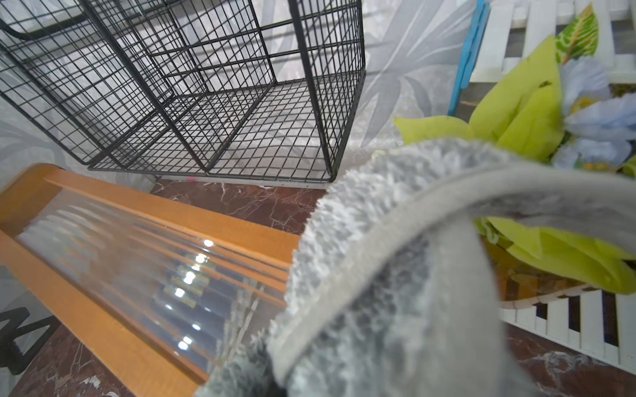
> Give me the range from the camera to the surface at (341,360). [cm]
Estimated at 6.1 centimeters.
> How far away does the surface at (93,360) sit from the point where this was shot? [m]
Close to 0.474 meters.
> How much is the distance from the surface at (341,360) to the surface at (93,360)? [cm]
roughly 68.5 centimeters
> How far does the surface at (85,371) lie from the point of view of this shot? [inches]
The surface at (85,371) sits about 18.3 inches away.
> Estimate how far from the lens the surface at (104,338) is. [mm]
143 millimeters from the camera.
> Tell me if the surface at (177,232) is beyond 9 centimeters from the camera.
Yep.
